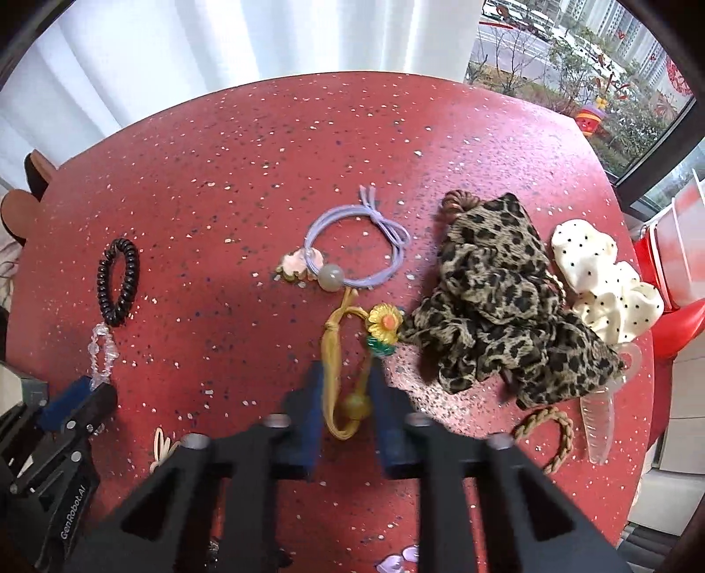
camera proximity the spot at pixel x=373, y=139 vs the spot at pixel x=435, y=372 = spot at pixel x=435, y=372
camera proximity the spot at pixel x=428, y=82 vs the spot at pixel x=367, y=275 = spot at pixel x=367, y=275
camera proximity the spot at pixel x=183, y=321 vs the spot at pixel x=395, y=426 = spot at pixel x=395, y=426
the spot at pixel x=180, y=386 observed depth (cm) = 12.0
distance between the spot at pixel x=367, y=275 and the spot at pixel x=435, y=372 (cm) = 5.8
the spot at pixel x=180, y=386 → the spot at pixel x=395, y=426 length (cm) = 11.1
